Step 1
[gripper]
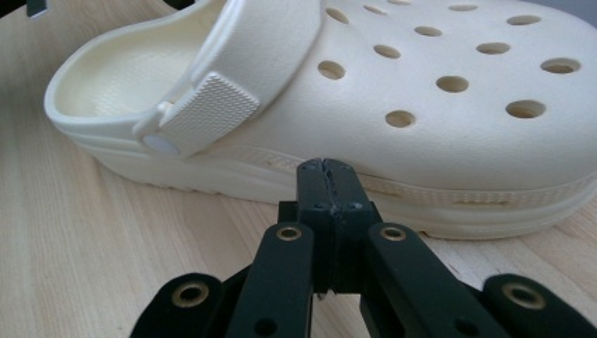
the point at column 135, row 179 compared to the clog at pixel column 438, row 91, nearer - The clog at pixel column 438, row 91.
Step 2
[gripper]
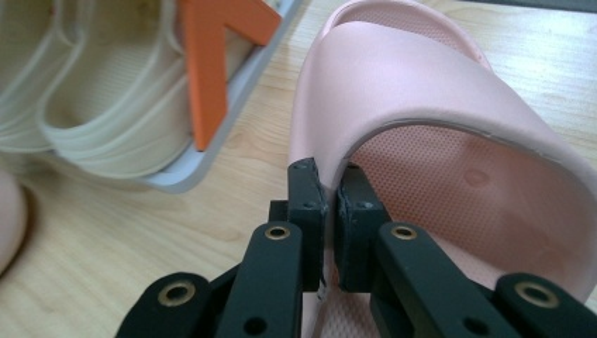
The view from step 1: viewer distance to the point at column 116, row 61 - 7 inches.
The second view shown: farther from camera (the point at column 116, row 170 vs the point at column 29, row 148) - The point at column 29, row 148.
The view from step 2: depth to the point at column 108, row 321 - 7 inches.
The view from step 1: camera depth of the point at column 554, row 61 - 4 inches.
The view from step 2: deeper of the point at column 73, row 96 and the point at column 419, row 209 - The point at column 73, row 96.
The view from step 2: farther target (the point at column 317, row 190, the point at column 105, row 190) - The point at column 105, row 190.
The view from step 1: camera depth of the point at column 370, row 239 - 3 inches.
